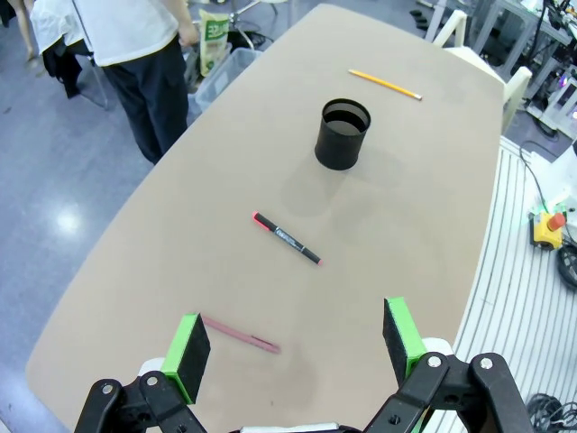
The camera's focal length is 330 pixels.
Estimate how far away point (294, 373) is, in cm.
43.8
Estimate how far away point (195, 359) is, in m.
0.120
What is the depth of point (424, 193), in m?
0.575
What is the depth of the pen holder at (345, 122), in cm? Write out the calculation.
True size ≈ 12.7 cm
Opposite edges: (329, 168), (351, 100)
Apparent size = √((351 - 329)² + (168 - 100)²) = 71 px
Depth = focal length · true size / apparent size = 330 · 12.7 / 71 = 59.0 cm
